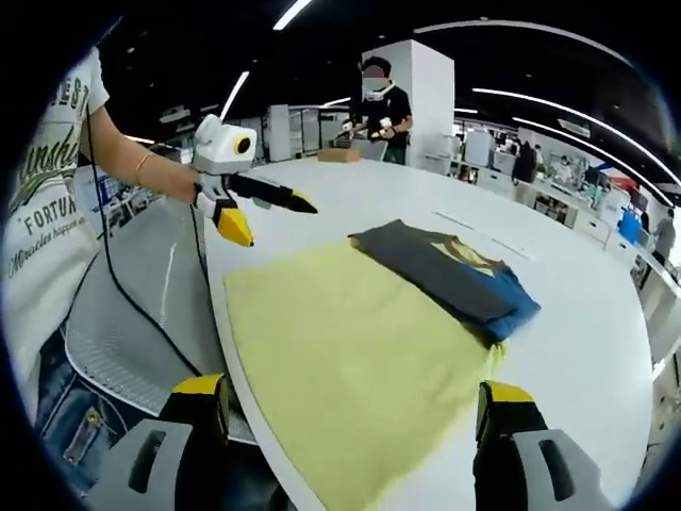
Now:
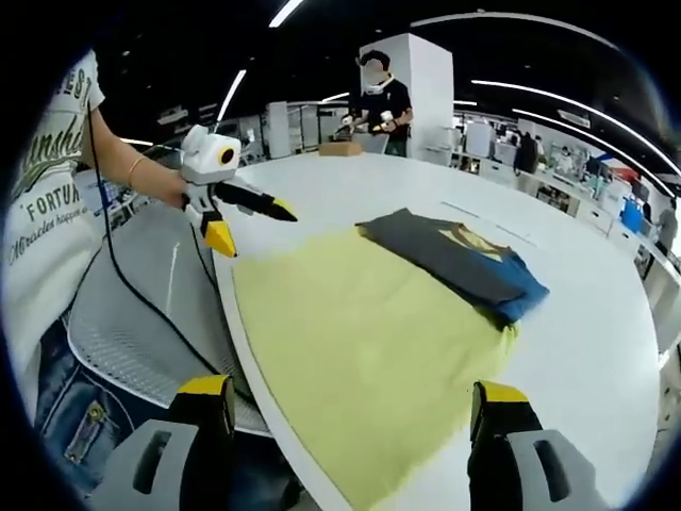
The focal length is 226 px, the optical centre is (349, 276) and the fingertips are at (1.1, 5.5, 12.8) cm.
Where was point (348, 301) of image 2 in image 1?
[337, 315]
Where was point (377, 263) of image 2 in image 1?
[367, 276]
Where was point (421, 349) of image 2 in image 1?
[406, 366]
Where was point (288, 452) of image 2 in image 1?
[272, 460]
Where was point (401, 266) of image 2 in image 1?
[391, 280]
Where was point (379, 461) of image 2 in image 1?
[361, 472]
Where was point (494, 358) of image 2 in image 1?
[479, 377]
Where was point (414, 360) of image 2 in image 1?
[398, 376]
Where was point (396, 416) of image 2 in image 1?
[378, 430]
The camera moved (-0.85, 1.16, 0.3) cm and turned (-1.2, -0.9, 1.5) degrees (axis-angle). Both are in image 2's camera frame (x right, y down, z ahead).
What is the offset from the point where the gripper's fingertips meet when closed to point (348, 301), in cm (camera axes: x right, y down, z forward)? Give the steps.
Match in image 1: (337, 315)
Lens distortion: small
Without the rotation = (337, 315) rotated by (1.2, 0.9, -1.5) degrees = (342, 310)
Parallax in y = 310 - 301 = 9 px, too small to triangulate
Estimated depth ~ 26.8 cm
Right of the camera = (x - centre x) * depth / focal length = (348 - 349) * 26.8 / 226 = -0.1 cm
Down from the camera = (y - centre y) * depth / focal length = (301 - 276) * 26.8 / 226 = 3.0 cm
Offset = (right, down, depth) - fingertips = (-0.1, 3.0, 26.8) - (1.1, 5.5, 12.8) = (-1.2, -2.5, 14.0) cm
Between the fingers? no
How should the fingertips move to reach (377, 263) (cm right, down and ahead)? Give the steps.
Match in image 1: (367, 276)
Lens distortion: small
Without the rotation = (367, 276) rotated by (1.2, 0.9, -1.5) degrees = (371, 271)
Parallax in y = 271 - 263 = 8 px, too small to triangulate
Estimated depth ~ 33.0 cm
Right of the camera = (x - centre x) * depth / focal length = (377 - 349) * 33.0 / 226 = 4.1 cm
Down from the camera = (y - centre y) * depth / focal length = (263 - 276) * 33.0 / 226 = -1.9 cm
Offset = (right, down, depth) - fingertips = (4.1, -1.9, 33.0) - (1.1, 5.5, 12.8) = (3.0, -7.4, 20.2) cm
Between the fingers? no
